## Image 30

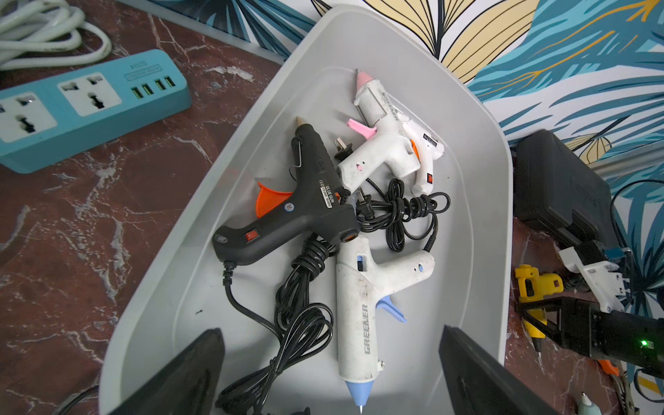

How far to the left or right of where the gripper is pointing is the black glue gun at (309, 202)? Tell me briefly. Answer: 23mm to the left.
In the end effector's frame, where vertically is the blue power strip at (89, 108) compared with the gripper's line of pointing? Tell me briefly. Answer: Estimate: 68mm up.
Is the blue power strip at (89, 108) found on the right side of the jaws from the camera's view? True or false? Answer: false
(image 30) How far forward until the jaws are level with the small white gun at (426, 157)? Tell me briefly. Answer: Roughly 299mm ahead of the tips.
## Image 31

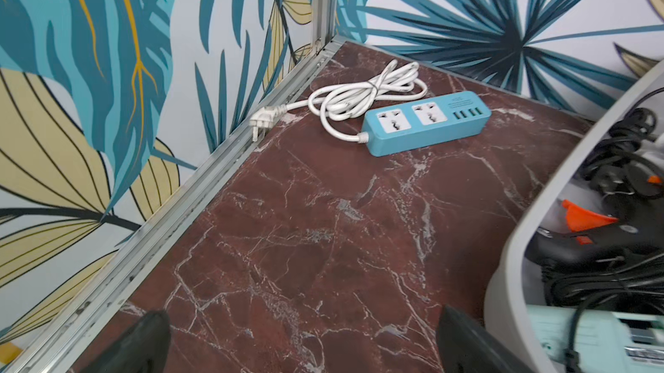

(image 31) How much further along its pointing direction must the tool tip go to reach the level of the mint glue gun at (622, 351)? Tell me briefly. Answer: Approximately 57mm.
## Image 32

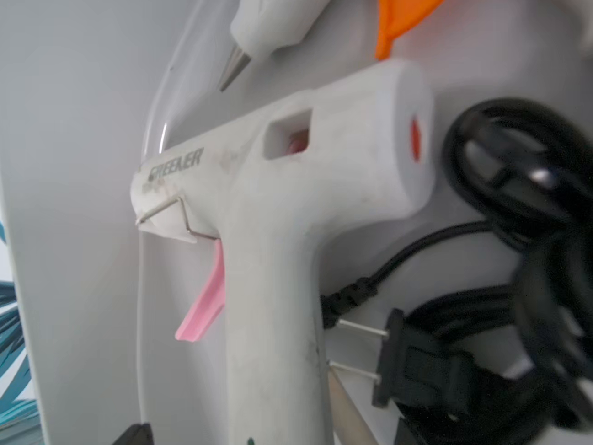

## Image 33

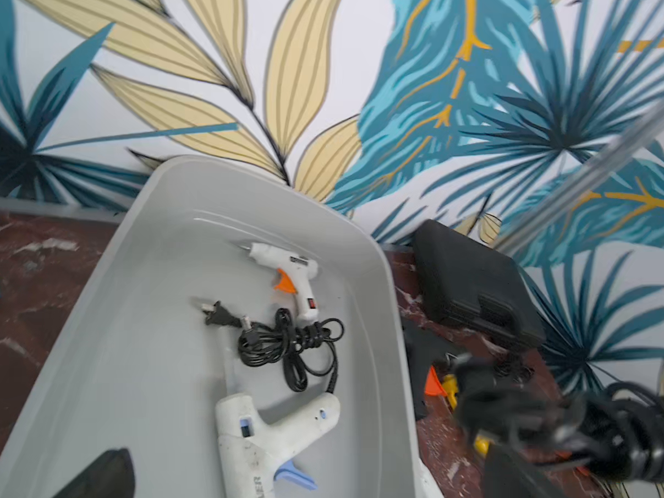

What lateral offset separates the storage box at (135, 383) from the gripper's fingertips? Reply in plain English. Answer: 168mm to the left to line up with the storage box at (135, 383).
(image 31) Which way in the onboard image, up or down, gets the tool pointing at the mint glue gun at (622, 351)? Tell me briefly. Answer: Shift down.
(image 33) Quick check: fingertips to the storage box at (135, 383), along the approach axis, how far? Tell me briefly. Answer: That'd be 207mm.
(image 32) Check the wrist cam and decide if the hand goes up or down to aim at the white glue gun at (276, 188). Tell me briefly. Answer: The gripper should go up.
